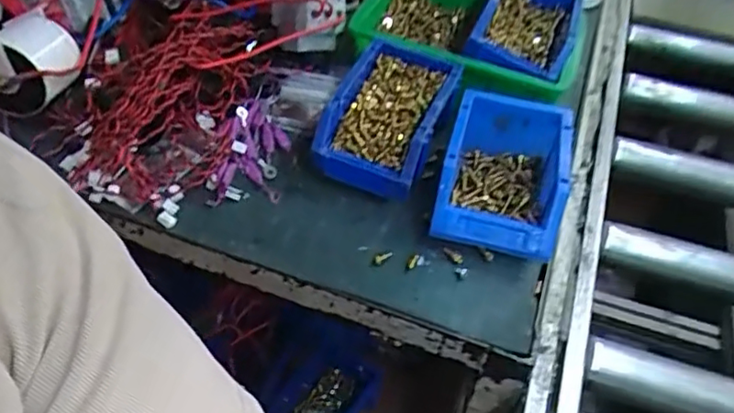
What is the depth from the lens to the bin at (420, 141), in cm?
61.0
